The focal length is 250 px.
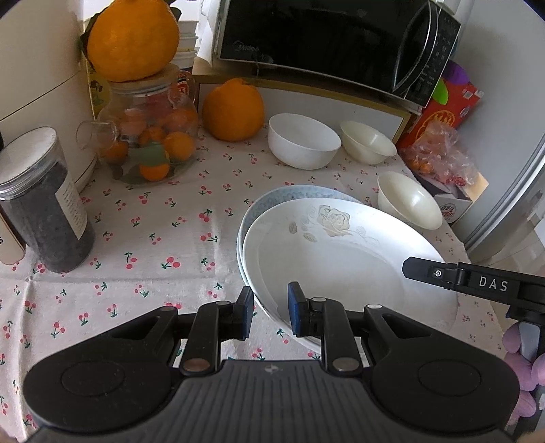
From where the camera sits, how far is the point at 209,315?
88 millimetres

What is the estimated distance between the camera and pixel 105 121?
0.202m

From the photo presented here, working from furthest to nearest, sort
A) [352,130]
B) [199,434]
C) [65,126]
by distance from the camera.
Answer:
[352,130]
[65,126]
[199,434]

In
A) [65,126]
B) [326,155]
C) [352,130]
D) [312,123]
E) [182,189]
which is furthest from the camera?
[352,130]

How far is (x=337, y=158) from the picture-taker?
404mm

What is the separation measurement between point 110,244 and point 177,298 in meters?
0.091

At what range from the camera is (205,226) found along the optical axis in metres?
0.250

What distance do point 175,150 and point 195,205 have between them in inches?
2.94

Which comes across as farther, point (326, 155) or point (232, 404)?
point (326, 155)

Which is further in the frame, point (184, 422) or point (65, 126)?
point (65, 126)

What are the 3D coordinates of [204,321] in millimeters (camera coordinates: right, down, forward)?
(-23, 32, 83)

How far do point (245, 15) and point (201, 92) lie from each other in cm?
15.9

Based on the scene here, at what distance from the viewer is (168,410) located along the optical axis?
0.041 m

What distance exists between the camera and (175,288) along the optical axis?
20.3 centimetres

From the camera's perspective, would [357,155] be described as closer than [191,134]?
No

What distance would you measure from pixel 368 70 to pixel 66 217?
0.478 metres

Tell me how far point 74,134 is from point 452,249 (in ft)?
1.685

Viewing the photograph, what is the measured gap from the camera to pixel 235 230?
25.8 centimetres

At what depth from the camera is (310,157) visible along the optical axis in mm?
320

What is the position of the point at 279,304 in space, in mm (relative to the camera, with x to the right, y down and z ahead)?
(6, 45, 152)

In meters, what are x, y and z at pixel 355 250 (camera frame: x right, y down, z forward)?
(0.076, 0.016, 0.217)

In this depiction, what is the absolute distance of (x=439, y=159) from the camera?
583 millimetres

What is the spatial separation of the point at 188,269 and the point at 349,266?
0.141 meters
